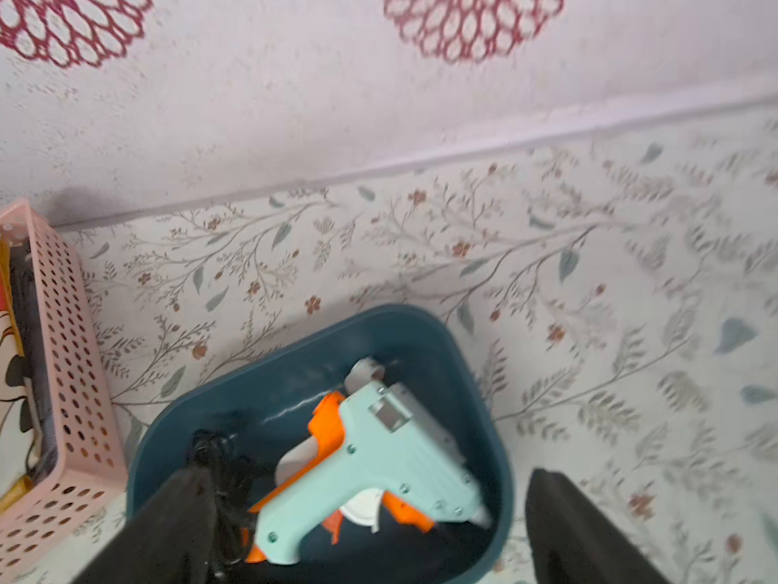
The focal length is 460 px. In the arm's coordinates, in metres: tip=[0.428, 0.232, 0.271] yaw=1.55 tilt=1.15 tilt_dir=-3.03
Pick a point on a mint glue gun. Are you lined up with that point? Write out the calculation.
Mint glue gun: at (384, 445)
Spot straight below the gripper: (477, 577)
Error right in the image: about -0.048 m
Error up in the image: about 0.065 m
Image right, in the arm's axes = (cos(yaw), sin(yaw)) = (cos(1.55), sin(1.55)) = (0.021, 1.000)
Image up, in the arm's axes = (-sin(yaw), cos(yaw)) = (-1.000, 0.021)
Move = error right * image right + error up * image up = -0.048 * (0.021, 1.000) + 0.065 * (-1.000, 0.021) = (-0.066, -0.047) m
Goal = tip + move = (0.428, 0.232) + (-0.066, -0.047) = (0.362, 0.185) m
Length of the move = sqrt((-0.066)^2 + (-0.047)^2) = 0.081 m
Lined up (within 0.02 m)? 0.081 >= 0.02, so no
